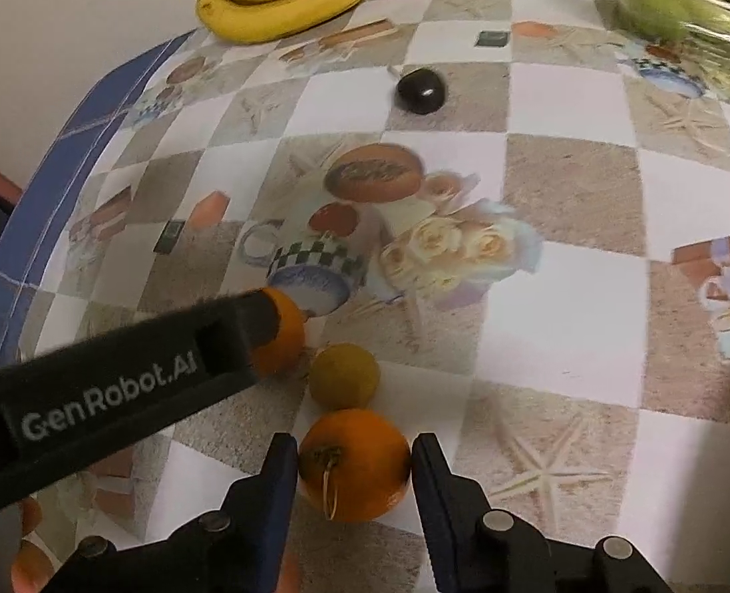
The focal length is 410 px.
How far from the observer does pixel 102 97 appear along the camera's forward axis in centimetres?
45.4

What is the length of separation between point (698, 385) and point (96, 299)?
350mm

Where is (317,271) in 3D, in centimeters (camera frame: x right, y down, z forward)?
(-2.2, -1.2, 18.9)

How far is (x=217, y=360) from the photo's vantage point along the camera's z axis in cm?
7.8

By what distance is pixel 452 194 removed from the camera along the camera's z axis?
183mm

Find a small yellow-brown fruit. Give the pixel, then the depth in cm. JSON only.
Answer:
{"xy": [344, 376], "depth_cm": 14.6}

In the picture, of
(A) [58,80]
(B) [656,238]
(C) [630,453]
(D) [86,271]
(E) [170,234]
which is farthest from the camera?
(A) [58,80]

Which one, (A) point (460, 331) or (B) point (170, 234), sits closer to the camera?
(A) point (460, 331)

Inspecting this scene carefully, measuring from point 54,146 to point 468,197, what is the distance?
2.061 ft

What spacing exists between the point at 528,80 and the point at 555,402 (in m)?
0.175

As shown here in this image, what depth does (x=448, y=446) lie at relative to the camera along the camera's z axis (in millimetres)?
140

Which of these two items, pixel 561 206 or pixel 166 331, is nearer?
pixel 166 331

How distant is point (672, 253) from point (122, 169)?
400mm

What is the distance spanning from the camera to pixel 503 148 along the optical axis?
0.183 meters

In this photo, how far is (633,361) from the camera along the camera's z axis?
12.8cm

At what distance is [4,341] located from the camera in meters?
0.297

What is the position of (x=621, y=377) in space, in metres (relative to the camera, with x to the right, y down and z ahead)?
(0.096, 0.027, 0.128)

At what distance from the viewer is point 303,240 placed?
0.199 metres
